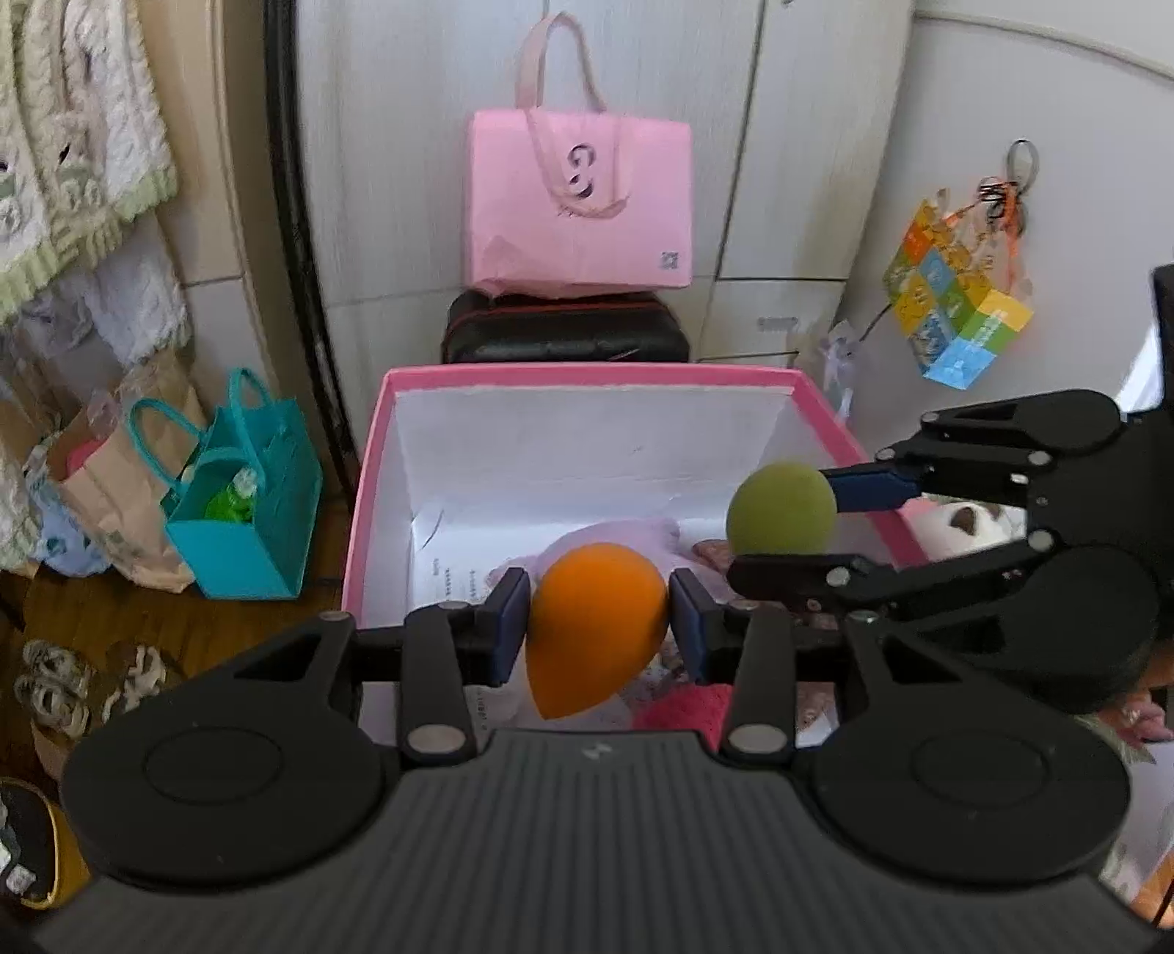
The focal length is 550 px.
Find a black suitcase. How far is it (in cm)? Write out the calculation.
Position in the image: (566, 331)
Edge pixels: (446, 326), (679, 326)
Span in the image = 679 - 446 = 233 px
Physical span ≈ 34.0 cm
Distance from the camera = focal length · physical span / span in the image = 550 · 34.0 / 233 = 80.3 cm
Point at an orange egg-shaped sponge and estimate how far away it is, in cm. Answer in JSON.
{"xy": [595, 632], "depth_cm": 13.1}
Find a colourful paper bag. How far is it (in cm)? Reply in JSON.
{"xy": [954, 309], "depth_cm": 67.6}
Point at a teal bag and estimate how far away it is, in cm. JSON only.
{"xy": [243, 514], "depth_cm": 67.2}
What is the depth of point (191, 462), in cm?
73.5
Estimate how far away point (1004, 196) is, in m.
0.589
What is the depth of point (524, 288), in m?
0.731
